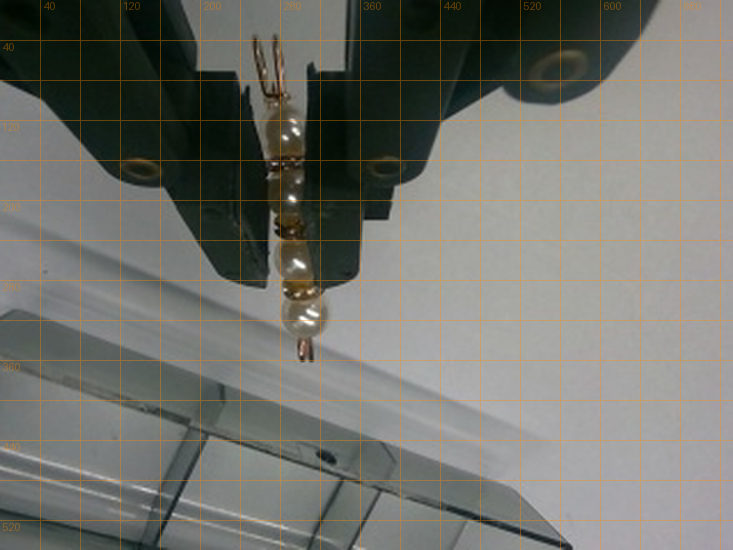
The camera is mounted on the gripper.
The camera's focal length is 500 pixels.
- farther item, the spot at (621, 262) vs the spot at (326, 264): The spot at (621, 262)
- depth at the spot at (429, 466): 17.9 cm
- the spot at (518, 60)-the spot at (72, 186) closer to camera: The spot at (518, 60)
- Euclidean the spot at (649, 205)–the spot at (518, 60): 17.1 cm
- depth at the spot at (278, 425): 14.4 cm
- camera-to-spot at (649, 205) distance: 20.0 cm
